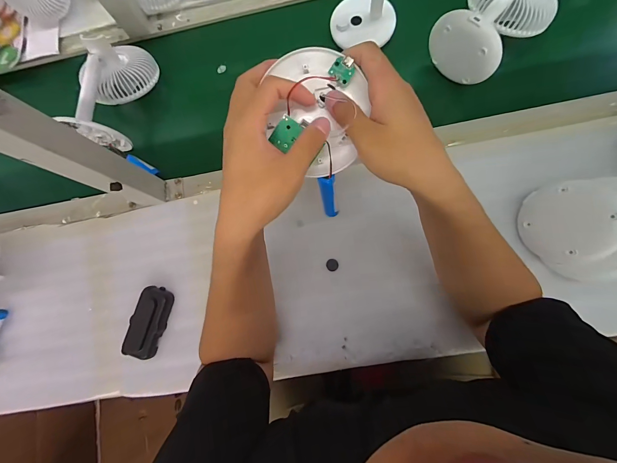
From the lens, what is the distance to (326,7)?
51.5 centimetres

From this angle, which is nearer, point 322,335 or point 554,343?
point 554,343

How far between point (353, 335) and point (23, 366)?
0.571 metres

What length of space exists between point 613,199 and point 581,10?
0.536m

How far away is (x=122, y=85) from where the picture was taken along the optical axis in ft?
1.616

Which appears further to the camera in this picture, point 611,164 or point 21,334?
point 21,334

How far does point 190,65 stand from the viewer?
559 mm

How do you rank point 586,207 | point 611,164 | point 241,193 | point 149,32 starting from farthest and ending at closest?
point 149,32 → point 611,164 → point 586,207 → point 241,193

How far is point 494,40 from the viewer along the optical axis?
15.10 inches

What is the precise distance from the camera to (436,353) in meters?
0.410

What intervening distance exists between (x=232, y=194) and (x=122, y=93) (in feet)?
1.381

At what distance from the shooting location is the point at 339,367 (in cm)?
42.3

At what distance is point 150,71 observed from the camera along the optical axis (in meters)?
0.521

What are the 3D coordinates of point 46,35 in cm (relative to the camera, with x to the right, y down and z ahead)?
(-52.5, -39.2, 57.8)

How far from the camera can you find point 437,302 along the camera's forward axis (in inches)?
15.80

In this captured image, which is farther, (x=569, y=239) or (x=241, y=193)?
(x=569, y=239)

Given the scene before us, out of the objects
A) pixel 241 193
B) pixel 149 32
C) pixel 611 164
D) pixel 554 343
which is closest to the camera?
pixel 241 193

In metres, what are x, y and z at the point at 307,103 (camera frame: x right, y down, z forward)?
(-0.001, -0.112, 0.253)

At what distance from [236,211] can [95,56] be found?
0.454m

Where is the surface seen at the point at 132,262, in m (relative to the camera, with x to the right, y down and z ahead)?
(-0.294, 0.052, 0.482)

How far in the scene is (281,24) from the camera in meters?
0.536

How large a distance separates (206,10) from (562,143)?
0.671 metres
